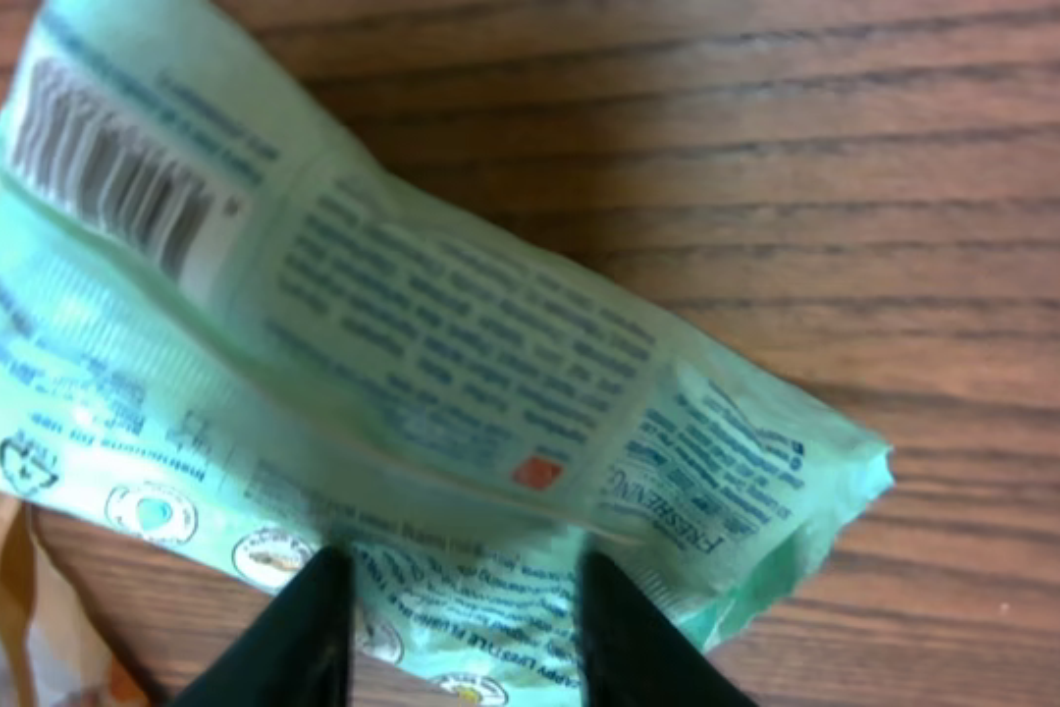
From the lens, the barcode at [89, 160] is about 7.4 centimeters away.
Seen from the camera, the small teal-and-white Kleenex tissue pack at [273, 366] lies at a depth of 8.1 centimeters.
